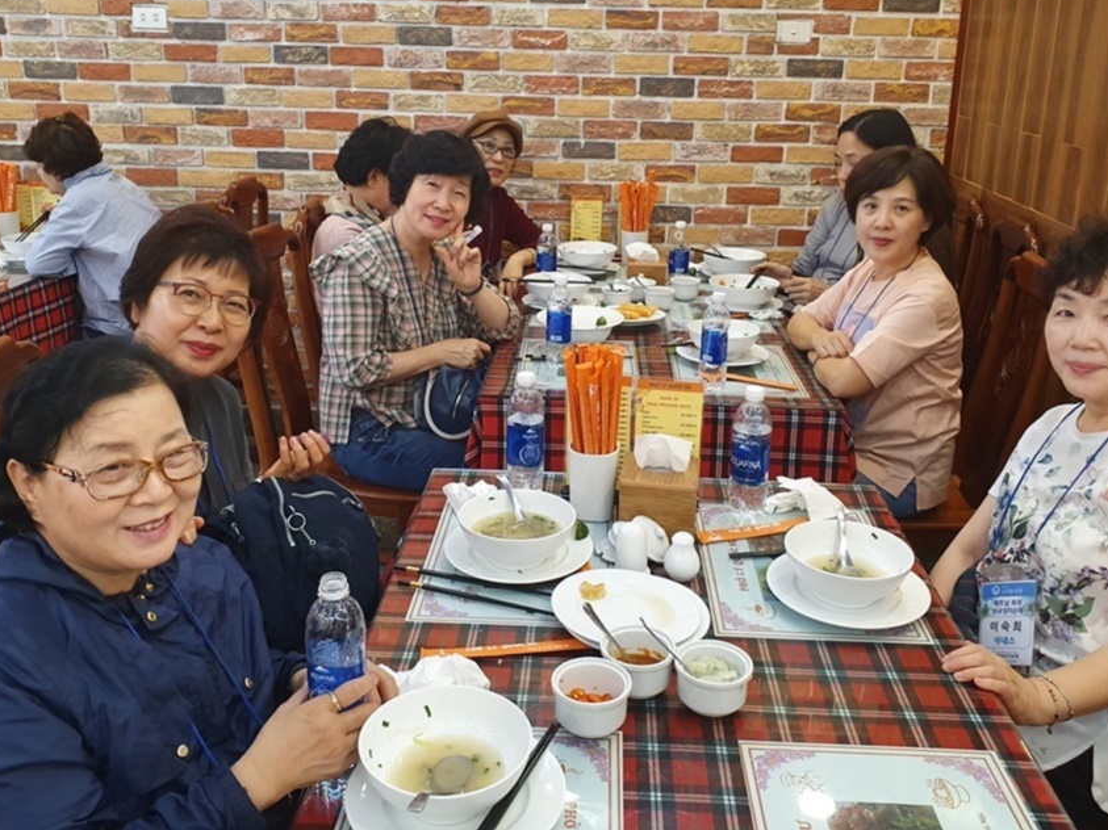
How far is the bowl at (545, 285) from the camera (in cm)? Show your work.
Opposite edges: (524, 286), (592, 281)
True span ≈ 19.7 cm
Span in the image = √((592 − 524)² + (286 − 281)²) = 68 px
Focal length ≈ 1010 px
Distance from the camera = focal length × true span / span in the image = 1010 × 19.7 / 68 = 292.6 cm
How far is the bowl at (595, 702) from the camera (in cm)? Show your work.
Opposite edges: (590, 656), (590, 739)
True span ≈ 9.6 cm
Span in the image = 739 − 656 = 83 px
Distance from the camera = focal length × true span / span in the image = 1010 × 9.6 / 83 = 116.8 cm
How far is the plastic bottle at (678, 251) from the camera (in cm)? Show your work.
Opposite edges: (679, 220), (678, 275)
True span ≈ 17.1 cm
Span in the image = √((679 − 678)² + (275 − 220)²) = 55 px
Distance from the camera = focal length × true span / span in the image = 1010 × 17.1 / 55 = 314.0 cm
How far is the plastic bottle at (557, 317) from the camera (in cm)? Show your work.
Opposite edges: (557, 273), (557, 362)
True span ≈ 21.7 cm
Span in the image = 362 − 273 = 89 px
Distance from the camera = focal length × true span / span in the image = 1010 × 21.7 / 89 = 246.3 cm
